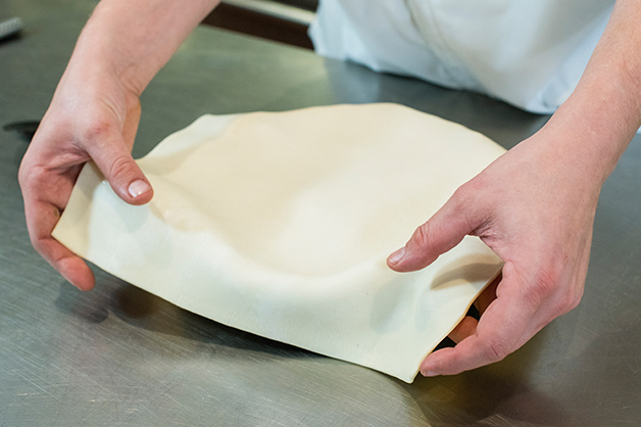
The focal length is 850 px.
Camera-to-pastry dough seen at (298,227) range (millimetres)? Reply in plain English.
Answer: Roughly 566 millimetres from the viewpoint.
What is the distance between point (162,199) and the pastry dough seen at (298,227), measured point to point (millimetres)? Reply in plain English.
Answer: I get 91 millimetres.
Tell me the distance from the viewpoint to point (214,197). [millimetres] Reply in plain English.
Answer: About 590 millimetres.
